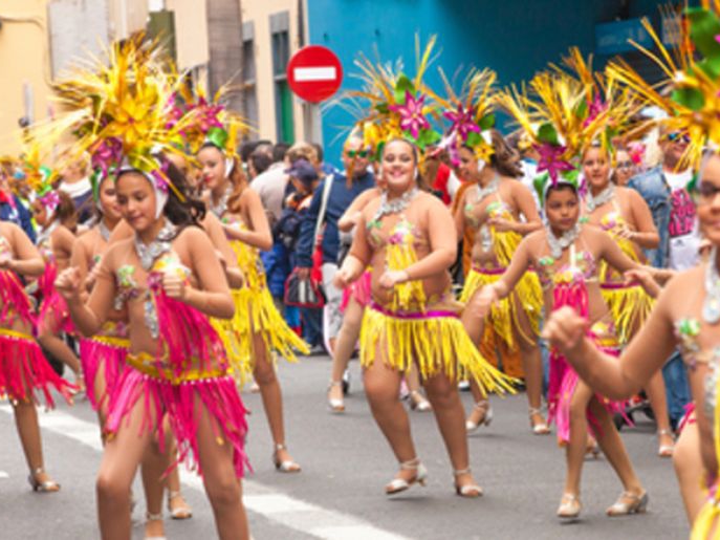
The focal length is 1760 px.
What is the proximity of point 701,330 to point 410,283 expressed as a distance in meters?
4.32

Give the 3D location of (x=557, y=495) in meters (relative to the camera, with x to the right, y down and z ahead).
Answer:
(1.01, 1.15, 8.97)

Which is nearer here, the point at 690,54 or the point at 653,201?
the point at 690,54

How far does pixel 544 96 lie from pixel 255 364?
2.58m

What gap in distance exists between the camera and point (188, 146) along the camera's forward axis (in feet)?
36.4

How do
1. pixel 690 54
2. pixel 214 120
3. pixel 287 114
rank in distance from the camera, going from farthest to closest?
pixel 287 114
pixel 214 120
pixel 690 54

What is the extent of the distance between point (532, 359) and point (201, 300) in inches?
214

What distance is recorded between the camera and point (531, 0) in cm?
2289

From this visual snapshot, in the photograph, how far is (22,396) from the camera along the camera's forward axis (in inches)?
383

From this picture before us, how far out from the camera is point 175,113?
769 cm

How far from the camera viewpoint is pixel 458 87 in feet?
75.5

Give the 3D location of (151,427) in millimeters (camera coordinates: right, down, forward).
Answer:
(-796, 601, 6743)

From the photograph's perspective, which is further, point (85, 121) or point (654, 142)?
point (654, 142)

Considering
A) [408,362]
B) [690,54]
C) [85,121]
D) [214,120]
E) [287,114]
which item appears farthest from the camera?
[287,114]

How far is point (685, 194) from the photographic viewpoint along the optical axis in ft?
35.1

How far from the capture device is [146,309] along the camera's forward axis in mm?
6944

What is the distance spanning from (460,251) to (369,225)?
597cm

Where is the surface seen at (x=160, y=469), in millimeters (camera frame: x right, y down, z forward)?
(-853, 854, 7566)

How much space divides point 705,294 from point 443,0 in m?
18.1

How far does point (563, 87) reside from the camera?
29.6 feet

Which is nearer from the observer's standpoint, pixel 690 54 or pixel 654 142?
pixel 690 54

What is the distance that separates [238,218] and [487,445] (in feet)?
6.87

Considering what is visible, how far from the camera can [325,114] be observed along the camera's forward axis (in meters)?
22.8
